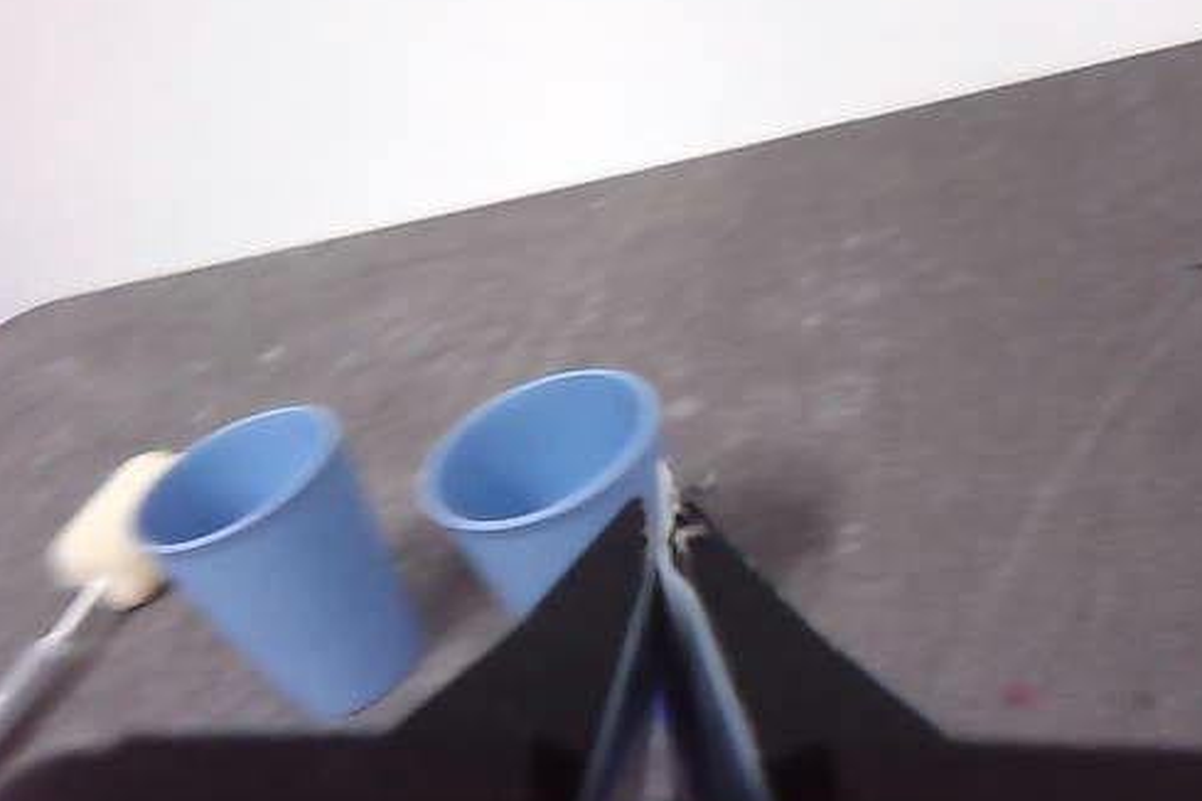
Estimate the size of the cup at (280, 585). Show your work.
Physical span ≈ 12.3 cm
Endpoints: (218, 431), (334, 716)
Span in pixels = √((334 − 218)² + (716 − 431)²) = 308 px
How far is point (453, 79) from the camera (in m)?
0.843
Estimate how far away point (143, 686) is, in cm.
50.6
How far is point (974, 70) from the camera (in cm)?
75.9
